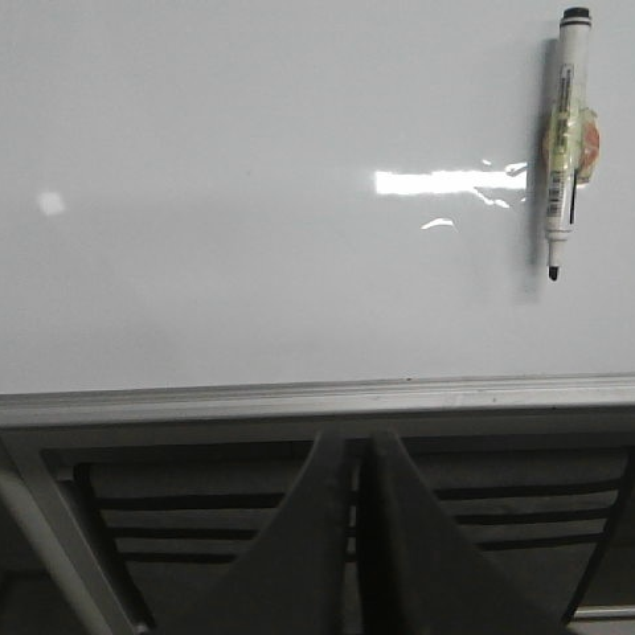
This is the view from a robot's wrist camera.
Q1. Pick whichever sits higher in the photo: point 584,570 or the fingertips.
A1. the fingertips

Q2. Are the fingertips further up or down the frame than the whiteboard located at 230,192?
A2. down

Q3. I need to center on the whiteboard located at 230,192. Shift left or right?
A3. left

